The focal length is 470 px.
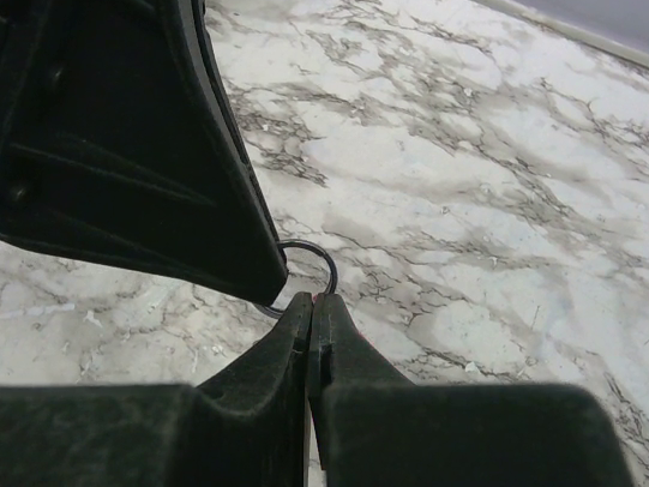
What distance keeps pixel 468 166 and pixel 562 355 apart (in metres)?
0.18

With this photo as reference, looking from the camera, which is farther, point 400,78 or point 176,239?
point 400,78

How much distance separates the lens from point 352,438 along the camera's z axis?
0.03 m

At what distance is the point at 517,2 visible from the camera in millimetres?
558

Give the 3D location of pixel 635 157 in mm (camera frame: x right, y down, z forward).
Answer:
(285, -79, 421)

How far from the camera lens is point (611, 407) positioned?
30.8 centimetres

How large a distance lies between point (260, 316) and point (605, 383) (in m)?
0.24

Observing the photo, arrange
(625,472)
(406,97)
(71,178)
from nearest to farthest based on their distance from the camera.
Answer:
(625,472), (71,178), (406,97)

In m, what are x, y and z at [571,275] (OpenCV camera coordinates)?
(0.192, 0.025, 0.359)

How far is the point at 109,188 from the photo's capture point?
0.12 m

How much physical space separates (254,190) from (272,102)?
1.156 feet

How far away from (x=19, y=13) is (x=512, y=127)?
431 millimetres

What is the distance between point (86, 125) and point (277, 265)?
62 millimetres

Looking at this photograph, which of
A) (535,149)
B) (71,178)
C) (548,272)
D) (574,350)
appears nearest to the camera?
(71,178)

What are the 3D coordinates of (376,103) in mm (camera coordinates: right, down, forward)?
(51, -137, 463)

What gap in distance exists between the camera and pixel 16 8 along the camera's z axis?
0.288ft

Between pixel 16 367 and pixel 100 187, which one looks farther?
pixel 16 367

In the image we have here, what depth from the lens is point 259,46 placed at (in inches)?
20.13

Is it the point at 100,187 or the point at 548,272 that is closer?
the point at 100,187

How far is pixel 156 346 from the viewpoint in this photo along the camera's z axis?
0.34 metres

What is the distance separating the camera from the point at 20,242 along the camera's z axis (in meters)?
0.11

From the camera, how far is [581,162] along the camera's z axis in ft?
1.38

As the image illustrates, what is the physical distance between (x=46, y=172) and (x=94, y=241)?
20 mm
